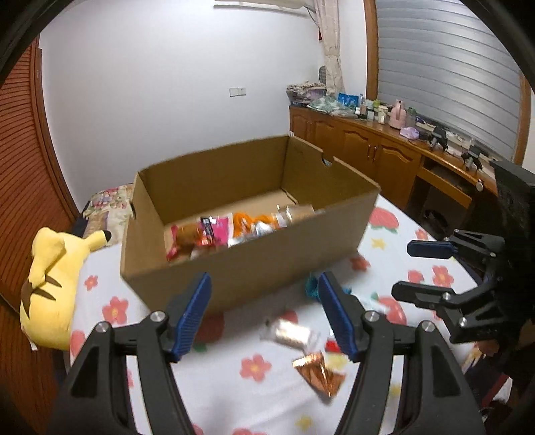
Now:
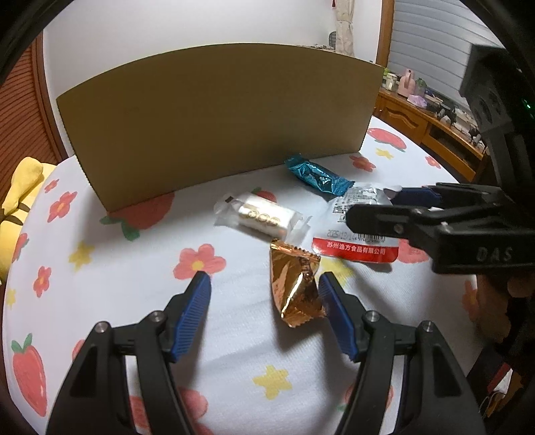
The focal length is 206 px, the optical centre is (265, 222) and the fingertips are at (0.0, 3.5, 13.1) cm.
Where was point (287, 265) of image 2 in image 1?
[312, 371]
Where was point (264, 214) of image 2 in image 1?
[292, 335]
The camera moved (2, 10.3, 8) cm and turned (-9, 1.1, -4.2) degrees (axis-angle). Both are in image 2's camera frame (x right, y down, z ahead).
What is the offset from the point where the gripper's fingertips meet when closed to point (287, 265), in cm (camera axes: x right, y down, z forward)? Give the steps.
In image 1: (312, 371)
Lens distortion: too large to triangulate
Depth ≈ 11.6 cm
Right of the camera = (x - centre x) * depth / focal length = (287 - 265) * 11.6 / 206 = 1.2 cm
Down from the camera = (y - centre y) * depth / focal length = (265 - 222) * 11.6 / 206 = 2.4 cm
Offset = (right, down, depth) - fingertips = (1.2, 2.4, 11.6) - (0.0, 3.5, 13.1) = (1.2, -1.1, -1.5) cm
Between the fingers? maybe
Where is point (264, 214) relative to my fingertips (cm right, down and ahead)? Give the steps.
In image 1: (292, 335)
Lens distortion: too large to triangulate
Depth ≈ 14.8 cm
Right of the camera = (x - centre x) * depth / focal length = (264 - 265) * 14.8 / 206 = -0.1 cm
Down from the camera = (y - centre y) * depth / focal length = (214 - 222) * 14.8 / 206 = -0.6 cm
Offset = (right, down, depth) - fingertips = (-0.1, -0.6, 14.8) - (0.0, 3.5, 13.1) = (-0.1, -4.1, 1.7) cm
Between the fingers? no
